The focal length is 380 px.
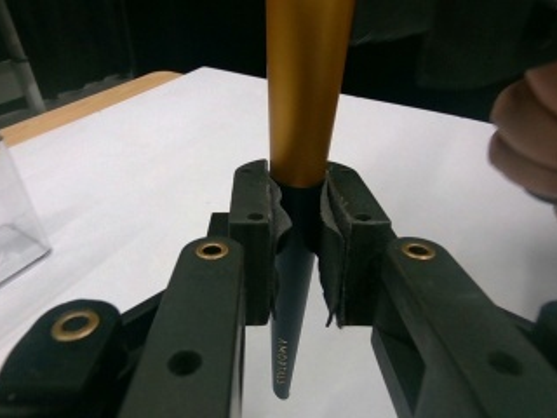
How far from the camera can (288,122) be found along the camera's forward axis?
0.300 ft

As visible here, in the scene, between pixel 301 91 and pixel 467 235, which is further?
pixel 467 235

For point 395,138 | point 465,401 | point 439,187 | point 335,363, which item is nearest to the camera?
point 465,401

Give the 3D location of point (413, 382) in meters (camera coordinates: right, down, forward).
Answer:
(0.026, 0.034, 0.074)

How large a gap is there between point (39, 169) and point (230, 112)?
214 mm

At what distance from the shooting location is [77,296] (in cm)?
22.5

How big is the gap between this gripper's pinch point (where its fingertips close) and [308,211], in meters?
0.009

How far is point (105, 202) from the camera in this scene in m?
0.302

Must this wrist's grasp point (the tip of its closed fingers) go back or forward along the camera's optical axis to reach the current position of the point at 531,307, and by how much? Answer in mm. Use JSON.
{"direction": "forward", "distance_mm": 120}

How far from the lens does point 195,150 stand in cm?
37.6

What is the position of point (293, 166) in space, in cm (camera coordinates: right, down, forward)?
(0.4, -1.1, 9.9)

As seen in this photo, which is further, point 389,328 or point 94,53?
point 94,53

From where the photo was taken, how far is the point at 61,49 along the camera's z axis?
205.7 centimetres

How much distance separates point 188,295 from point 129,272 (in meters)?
0.199

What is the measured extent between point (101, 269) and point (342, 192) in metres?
0.203

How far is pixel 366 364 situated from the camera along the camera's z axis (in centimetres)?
19.6

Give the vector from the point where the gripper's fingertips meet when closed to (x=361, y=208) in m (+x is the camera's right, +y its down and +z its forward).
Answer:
(0.018, 0.004, -0.019)

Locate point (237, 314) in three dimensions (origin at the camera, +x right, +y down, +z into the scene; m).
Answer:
(-0.007, 0.017, 0.060)

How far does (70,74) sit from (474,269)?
2.470 metres

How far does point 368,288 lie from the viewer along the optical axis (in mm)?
87

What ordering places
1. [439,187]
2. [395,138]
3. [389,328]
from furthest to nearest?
1. [395,138]
2. [439,187]
3. [389,328]

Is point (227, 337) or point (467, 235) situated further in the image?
point (467, 235)

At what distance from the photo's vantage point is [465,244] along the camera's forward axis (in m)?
0.272

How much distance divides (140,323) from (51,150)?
0.366 m

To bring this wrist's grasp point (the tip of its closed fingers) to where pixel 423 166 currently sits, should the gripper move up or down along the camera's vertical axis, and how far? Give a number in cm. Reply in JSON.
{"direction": "up", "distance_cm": 3.5}

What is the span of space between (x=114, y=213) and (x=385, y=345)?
0.262 metres

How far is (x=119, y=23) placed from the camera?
2300mm
